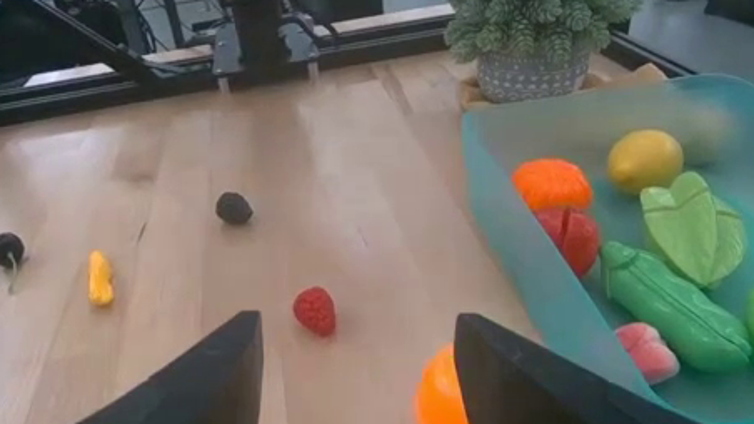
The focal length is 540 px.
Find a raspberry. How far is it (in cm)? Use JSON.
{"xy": [312, 304], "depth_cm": 31.2}
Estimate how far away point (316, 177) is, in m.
0.458
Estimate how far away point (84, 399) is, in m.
0.298
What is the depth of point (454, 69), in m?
0.609
